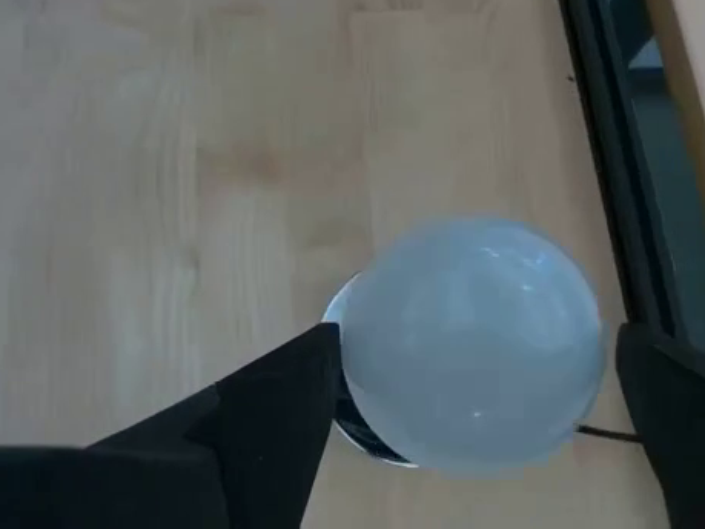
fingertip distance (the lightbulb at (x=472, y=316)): 0.2 inches
